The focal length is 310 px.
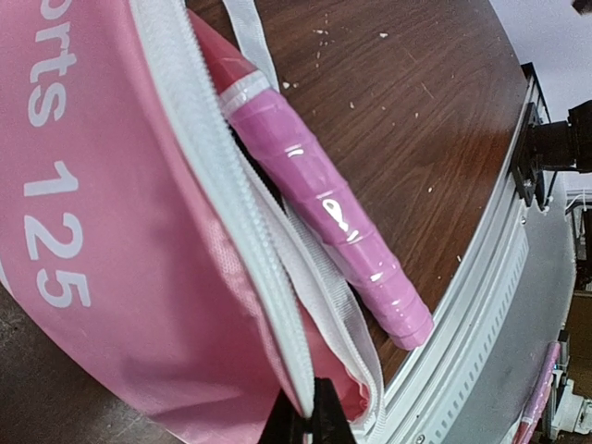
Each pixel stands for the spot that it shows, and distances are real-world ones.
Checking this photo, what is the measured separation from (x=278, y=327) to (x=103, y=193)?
0.075m

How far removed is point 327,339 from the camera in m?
0.128

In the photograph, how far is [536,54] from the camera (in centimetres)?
39.2

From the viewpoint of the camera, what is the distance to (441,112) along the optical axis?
0.225 m

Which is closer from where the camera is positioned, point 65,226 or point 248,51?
point 65,226

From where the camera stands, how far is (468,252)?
0.801 feet

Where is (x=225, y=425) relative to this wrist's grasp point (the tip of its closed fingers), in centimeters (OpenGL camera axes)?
(-3.6, -3.3, -2.5)

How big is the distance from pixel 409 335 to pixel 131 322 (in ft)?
0.476

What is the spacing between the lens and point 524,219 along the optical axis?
329mm

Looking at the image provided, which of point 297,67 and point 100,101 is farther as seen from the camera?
point 297,67

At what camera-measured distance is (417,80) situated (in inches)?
8.22

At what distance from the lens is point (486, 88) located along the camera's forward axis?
0.285 meters

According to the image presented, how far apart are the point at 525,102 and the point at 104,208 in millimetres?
546

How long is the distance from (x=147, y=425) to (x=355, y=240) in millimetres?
128

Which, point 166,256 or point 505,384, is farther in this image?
point 505,384

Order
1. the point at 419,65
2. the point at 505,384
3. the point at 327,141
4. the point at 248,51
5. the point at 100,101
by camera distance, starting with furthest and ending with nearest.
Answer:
1. the point at 505,384
2. the point at 419,65
3. the point at 327,141
4. the point at 248,51
5. the point at 100,101

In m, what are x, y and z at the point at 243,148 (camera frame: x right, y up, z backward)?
(-0.026, 0.036, -0.128)

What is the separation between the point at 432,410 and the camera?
219 mm

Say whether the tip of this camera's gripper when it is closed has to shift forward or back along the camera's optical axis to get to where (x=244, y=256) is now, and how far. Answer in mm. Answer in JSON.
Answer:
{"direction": "back", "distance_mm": 32}

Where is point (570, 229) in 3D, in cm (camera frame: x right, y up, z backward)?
(62.9, 0.4, -55.0)

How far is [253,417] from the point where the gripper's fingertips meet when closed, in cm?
4.5

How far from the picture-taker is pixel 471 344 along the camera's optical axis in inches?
9.84

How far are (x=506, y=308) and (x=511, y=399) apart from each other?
0.607 feet

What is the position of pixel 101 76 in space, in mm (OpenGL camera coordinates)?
(-68, 52, -80)

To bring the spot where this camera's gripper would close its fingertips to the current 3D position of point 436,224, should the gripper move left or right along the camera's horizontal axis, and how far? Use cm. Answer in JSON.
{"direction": "right", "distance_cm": 9.6}

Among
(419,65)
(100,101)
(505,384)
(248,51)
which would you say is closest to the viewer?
(100,101)

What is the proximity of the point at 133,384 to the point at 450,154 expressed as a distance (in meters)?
0.258
